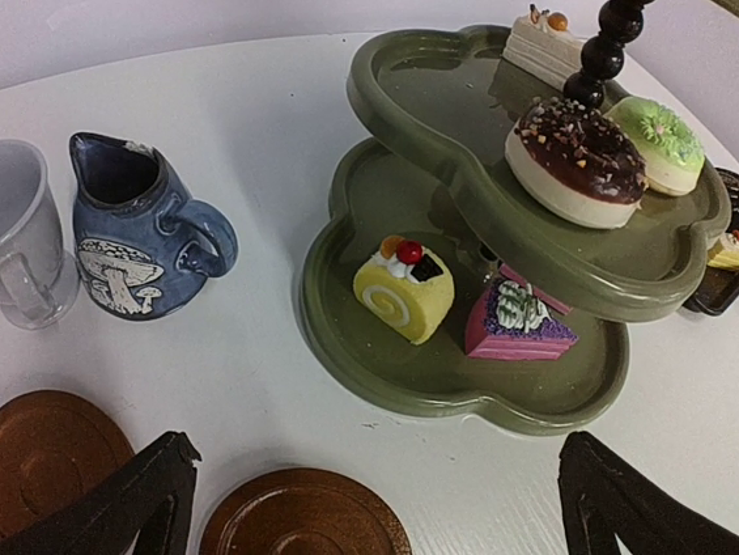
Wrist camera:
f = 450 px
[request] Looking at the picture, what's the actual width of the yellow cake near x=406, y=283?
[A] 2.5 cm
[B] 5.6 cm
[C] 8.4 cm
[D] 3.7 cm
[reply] [B] 5.6 cm
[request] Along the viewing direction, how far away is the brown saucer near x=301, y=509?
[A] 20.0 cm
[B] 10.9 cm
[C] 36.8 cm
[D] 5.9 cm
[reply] [A] 20.0 cm
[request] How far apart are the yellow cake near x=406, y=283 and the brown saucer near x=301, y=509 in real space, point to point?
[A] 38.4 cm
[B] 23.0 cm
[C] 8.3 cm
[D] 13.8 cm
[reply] [D] 13.8 cm
